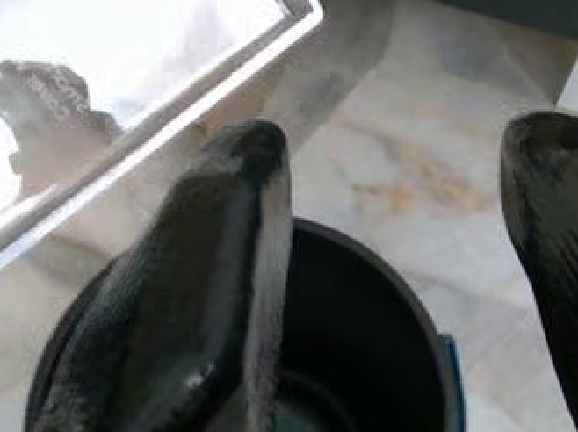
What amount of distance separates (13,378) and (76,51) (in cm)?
62.5

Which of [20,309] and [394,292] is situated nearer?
[394,292]

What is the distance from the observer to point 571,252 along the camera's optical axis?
7.3 centimetres

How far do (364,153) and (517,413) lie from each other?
350 mm

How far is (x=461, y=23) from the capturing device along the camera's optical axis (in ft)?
3.200

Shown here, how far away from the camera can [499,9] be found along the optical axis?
70.4cm

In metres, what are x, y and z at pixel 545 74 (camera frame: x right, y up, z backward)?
(0.343, 0.190, -0.926)

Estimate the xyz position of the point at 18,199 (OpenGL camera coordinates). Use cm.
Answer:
(-8.3, 0.6, -22.3)

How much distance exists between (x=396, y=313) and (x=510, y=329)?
30.1 cm

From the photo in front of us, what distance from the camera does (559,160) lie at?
7.4cm

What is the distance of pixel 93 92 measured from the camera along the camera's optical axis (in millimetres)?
230

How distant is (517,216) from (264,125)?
34 mm

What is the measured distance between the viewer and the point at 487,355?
29.82 inches

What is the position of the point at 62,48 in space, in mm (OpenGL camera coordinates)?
(-72, 53, -226)

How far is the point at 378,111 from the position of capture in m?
0.910

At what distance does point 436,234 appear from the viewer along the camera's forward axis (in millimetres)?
829

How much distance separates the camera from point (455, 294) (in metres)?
0.794

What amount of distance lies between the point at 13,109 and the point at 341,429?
0.536 meters

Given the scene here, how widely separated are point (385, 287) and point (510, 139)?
0.436 meters
